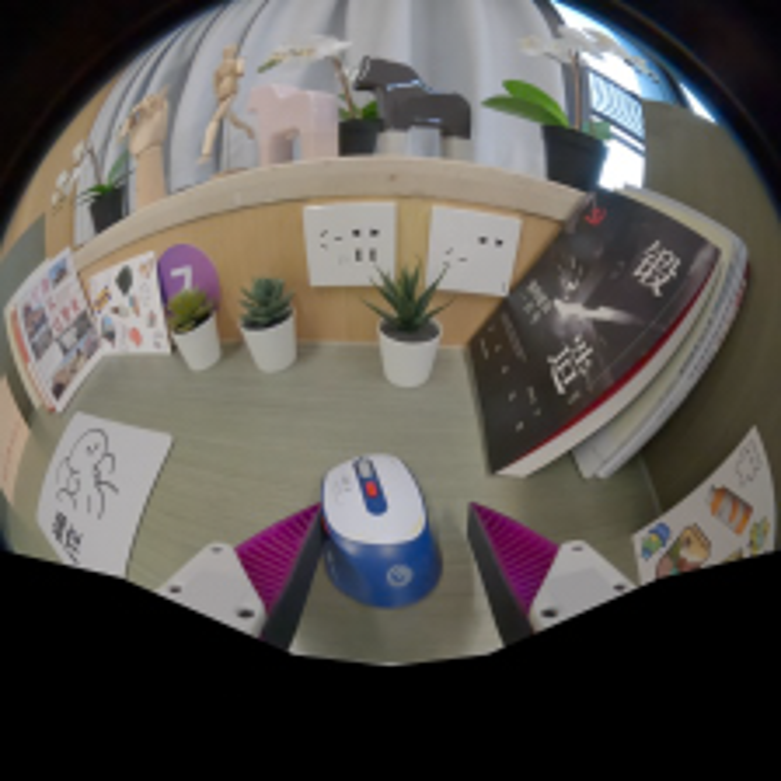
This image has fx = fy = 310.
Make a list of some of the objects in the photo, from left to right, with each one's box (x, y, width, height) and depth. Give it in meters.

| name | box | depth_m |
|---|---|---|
| purple round sticker | [157, 244, 63, 63] | 0.284 |
| white wall socket | [157, 540, 108, 98] | 0.071 |
| small potted succulent | [167, 286, 56, 84] | 0.278 |
| small potted succulent | [241, 279, 55, 94] | 0.287 |
| white wall socket | [303, 202, 94, 84] | 0.268 |
| small potted succulent | [363, 265, 90, 122] | 0.281 |
| white wall socket | [425, 206, 98, 90] | 0.266 |
| black hardcover book | [471, 192, 247, 286] | 0.156 |

